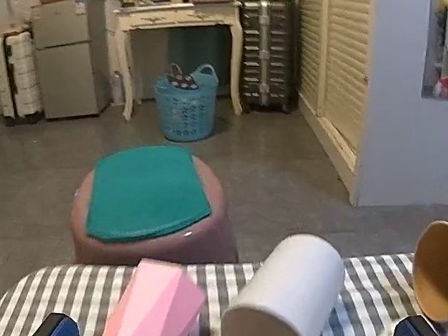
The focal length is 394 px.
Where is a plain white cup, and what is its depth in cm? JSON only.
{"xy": [281, 300], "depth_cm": 26.1}
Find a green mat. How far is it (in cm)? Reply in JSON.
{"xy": [150, 205], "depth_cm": 58.6}
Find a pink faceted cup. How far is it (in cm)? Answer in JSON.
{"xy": [150, 323], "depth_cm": 26.6}
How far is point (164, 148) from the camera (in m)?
0.762
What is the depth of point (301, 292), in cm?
27.4
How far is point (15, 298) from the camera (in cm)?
35.2
